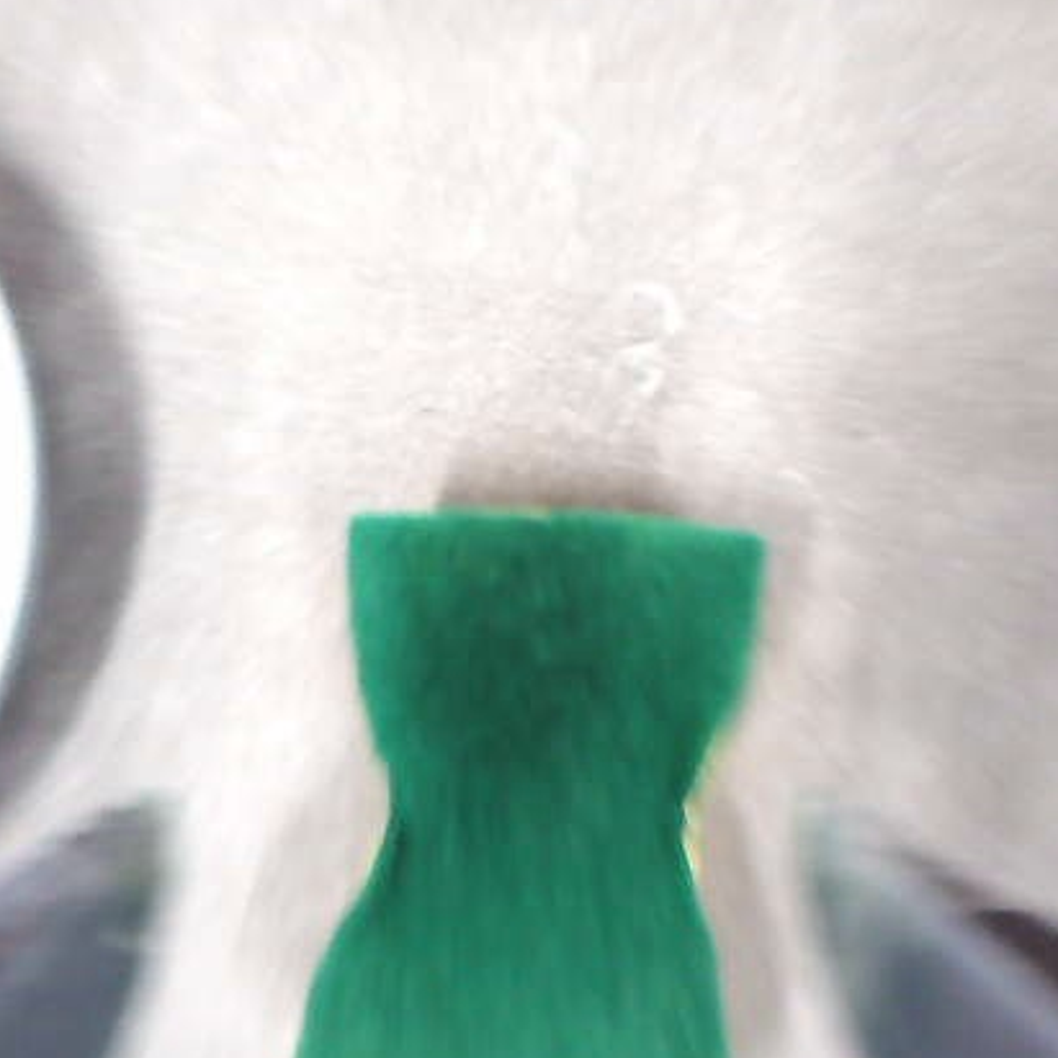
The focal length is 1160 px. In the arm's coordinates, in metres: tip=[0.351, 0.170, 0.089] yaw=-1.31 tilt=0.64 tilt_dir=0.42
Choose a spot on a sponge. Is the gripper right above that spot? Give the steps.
Sponge: at (544, 843)
Going straight down, the gripper lands at: (520, 838)
Offset right in the picture ≈ 0.003 m
Offset up in the picture ≈ -0.001 m
Picture right, in the arm's axes = (cos(yaw), sin(yaw)) = (cos(-1.31), sin(-1.31)) = (0.258, -0.966)
Picture up, in the arm's axes = (-sin(yaw), cos(yaw)) = (0.966, 0.258)
Move = offset right * picture right + offset up * picture up = 0.003 * (0.258, -0.966) + (-0.001) * (0.966, 0.258) = (0.000, -0.003) m
New position = tip + move = (0.351, 0.170) + (0.000, -0.003) = (0.351, 0.167) m
Distance to move = sqrt(0.000^2 + (-0.003)^2) = 0.003 m
Lined up (within 0.02 m)? 0.003 < 0.02, so yes
